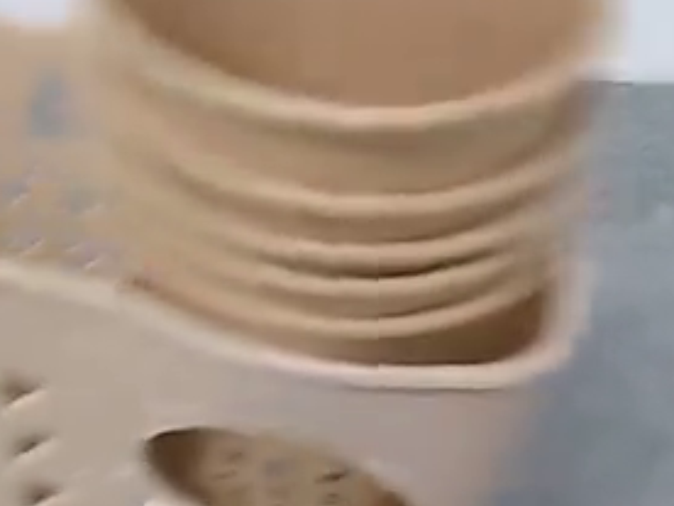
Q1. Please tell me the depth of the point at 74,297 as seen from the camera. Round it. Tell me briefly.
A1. In camera coordinates, the point at 74,297 has a depth of 16 cm.

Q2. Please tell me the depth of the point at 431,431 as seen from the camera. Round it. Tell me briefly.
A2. In camera coordinates, the point at 431,431 has a depth of 17 cm.

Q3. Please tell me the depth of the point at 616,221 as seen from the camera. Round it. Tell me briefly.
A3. In camera coordinates, the point at 616,221 has a depth of 43 cm.

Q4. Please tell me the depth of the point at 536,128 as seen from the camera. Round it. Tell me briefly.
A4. In camera coordinates, the point at 536,128 has a depth of 16 cm.

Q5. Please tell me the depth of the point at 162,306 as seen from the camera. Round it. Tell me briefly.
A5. In camera coordinates, the point at 162,306 has a depth of 17 cm.

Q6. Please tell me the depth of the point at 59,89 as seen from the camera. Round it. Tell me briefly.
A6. In camera coordinates, the point at 59,89 has a depth of 23 cm.

